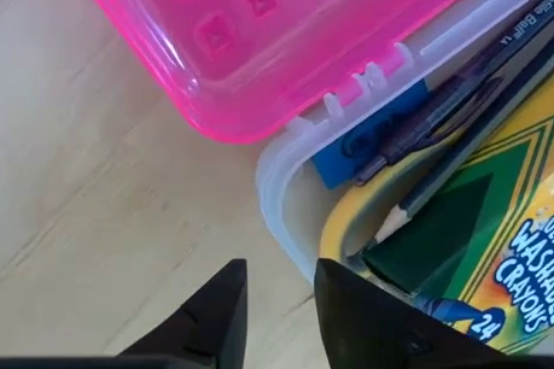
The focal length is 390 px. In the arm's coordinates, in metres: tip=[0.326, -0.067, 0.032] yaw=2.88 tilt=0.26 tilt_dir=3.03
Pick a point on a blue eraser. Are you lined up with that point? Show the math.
Blue eraser: pixel (374, 133)
Where the gripper would land: (243, 232)
Gap right in the picture ≈ 0.043 m
Gap up in the picture ≈ 0.037 m
Picture right, in the arm's axes = (cos(yaw), sin(yaw)) = (cos(2.88), sin(2.88)) = (-0.966, 0.259)
Picture up, in the arm's axes = (-sin(yaw), cos(yaw)) = (-0.259, -0.966)
Move = gap right * picture right + gap up * picture up = 0.043 * (-0.966, 0.259) + 0.037 * (-0.259, -0.966) = (-0.051, -0.025) m
Goal = tip + move = (0.326, -0.067) + (-0.051, -0.025) = (0.275, -0.092) m
Length of the move = sqrt((-0.051)^2 + (-0.025)^2) = 0.057 m
Lined up (within 0.02 m)? 0.057 >= 0.02, so no
